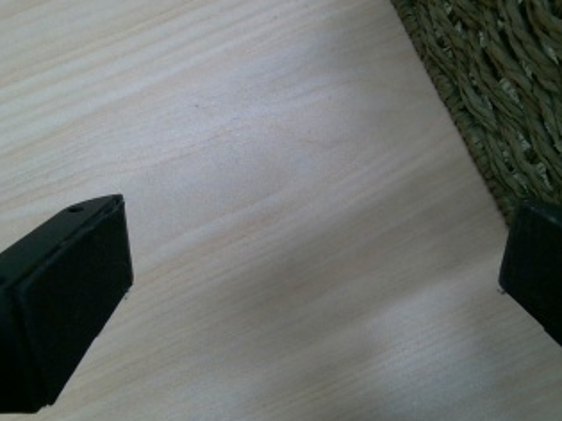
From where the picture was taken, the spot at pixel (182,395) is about 14 cm away.
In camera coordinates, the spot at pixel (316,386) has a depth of 14 cm.
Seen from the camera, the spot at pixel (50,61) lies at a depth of 16 cm.
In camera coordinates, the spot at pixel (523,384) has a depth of 14 cm.
